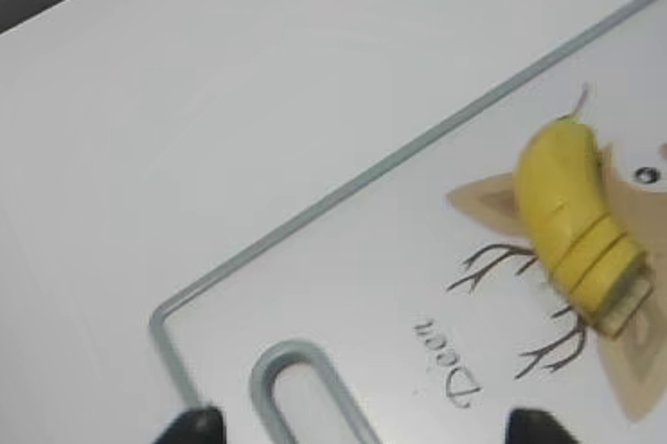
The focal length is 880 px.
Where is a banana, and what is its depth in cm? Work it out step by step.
Pixel: (597, 266)
Endpoints: (538, 131), (621, 326)
Span in pixels = √((621 − 538)² + (326 − 131)²) = 212 px
Physical span ≈ 9.6 cm
Distance from the camera = focal length × physical span ÷ span in pixels = 880 × 9.6 ÷ 212 = 39.8 cm
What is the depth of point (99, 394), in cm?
41.9
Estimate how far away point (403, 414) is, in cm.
38.2
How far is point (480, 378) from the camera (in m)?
0.38
